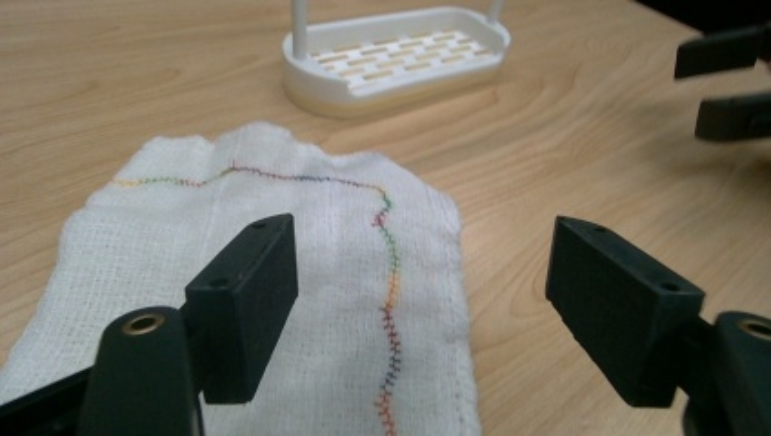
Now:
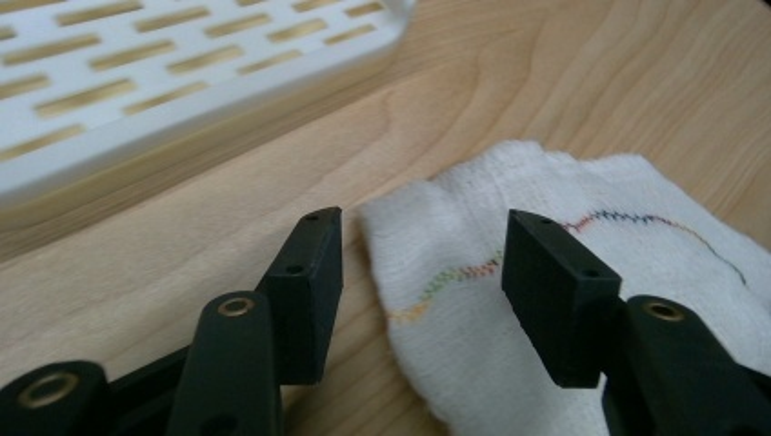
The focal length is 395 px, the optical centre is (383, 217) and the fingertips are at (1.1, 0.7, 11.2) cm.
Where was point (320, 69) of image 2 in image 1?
[453, 73]
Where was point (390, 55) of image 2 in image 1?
[494, 71]
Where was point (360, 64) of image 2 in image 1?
[480, 72]
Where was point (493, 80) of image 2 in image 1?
[552, 87]
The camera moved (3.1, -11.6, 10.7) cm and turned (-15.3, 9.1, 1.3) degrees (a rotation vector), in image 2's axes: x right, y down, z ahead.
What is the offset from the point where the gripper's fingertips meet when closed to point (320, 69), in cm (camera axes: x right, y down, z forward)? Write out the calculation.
In image 1: (453, 73)
Lens distortion: small
Corrected for the turn = (453, 73) rotated by (15.3, -9.1, -1.3) degrees = (390, -60)
Parallax in y = -60 - 69 = -129 px
Pixels from centre = -60 - 217 = -277 px
Depth = (focal length × move down - pixels from centre × move ahead) / parallax = (395 × (-11.6) - (-277) × 10.7) / (-129) = (-4582 - (-2963.9)) / (-129) = -1618.1 / (-129) = 12.5 cm
Right of the camera = (x - centre x) × depth / focal length = (320 - 383) × 12.5 / 395 = -2.0 cm
Down from the camera = (y - centre y) × depth / focal length = (69 - 217) × 12.5 / 395 = -4.7 cm
Offset = (right, down, depth) - fingertips = (-2.0, -4.7, 12.5) - (1.1, 0.7, 11.2) = (-3.1, -5.4, 1.3) cm
Is that point where the fingertips would close? no
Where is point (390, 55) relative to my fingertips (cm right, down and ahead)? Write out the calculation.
In image 1: (494, 71)
Lens distortion: small
Corrected for the turn = (494, 71) rotated by (15.3, -9.1, -1.3) degrees = (435, -60)
Parallax in y = -60 - 55 = -115 px
Pixels from centre = -60 - 217 = -277 px
Depth = (focal length × move down - pixels from centre × move ahead) / parallax = (395 × (-11.6) - (-277) × 10.7) / (-115) = (-4582 - (-2963.9)) / (-115) = -1618.1 / (-115) = 14.1 cm
Right of the camera = (x - centre x) × depth / focal length = (390 - 383) × 14.1 / 395 = 0.2 cm
Down from the camera = (y - centre y) × depth / focal length = (55 - 217) × 14.1 / 395 = -5.8 cm
Offset = (right, down, depth) - fingertips = (0.2, -5.8, 14.1) - (1.1, 0.7, 11.2) = (-0.9, -6.5, 2.9) cm
Is that point where the fingertips would close? no
